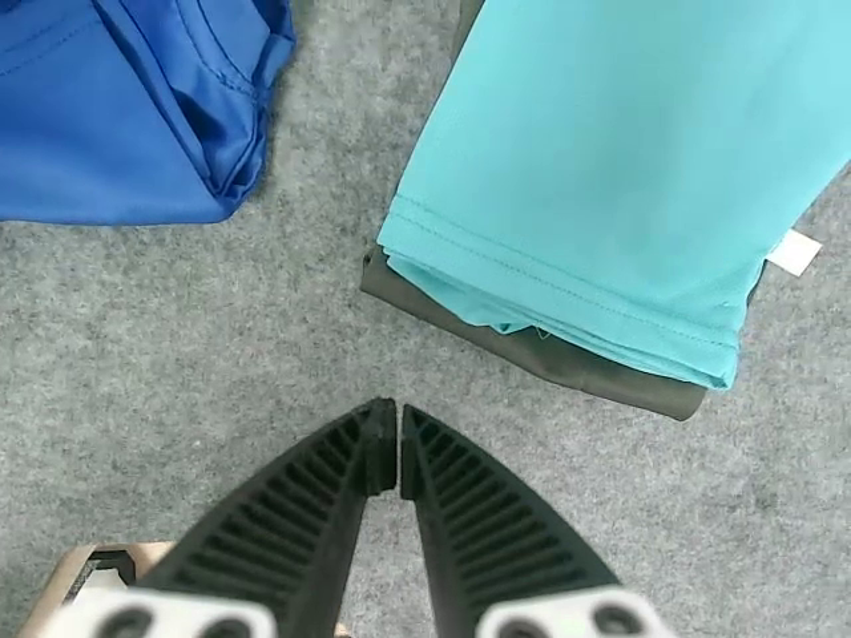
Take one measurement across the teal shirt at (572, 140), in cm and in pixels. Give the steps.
True span: about 13.5 cm
Edge pixels: (442, 89), (790, 227)
Apparent span = sqrt((790 - 442)^2 + (227 - 89)^2) = 374 px
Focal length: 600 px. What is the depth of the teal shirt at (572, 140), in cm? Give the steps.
Depth = focal length * true span / apparent span = 600 * 13.5 / 374 = 21.7 cm
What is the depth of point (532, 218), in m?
0.22
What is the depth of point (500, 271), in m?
0.22
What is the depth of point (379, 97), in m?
0.25
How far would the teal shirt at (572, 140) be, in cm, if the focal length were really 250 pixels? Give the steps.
Depth = focal length * true span / apparent span = 250 * 13.5 / 374 = 9.0 cm
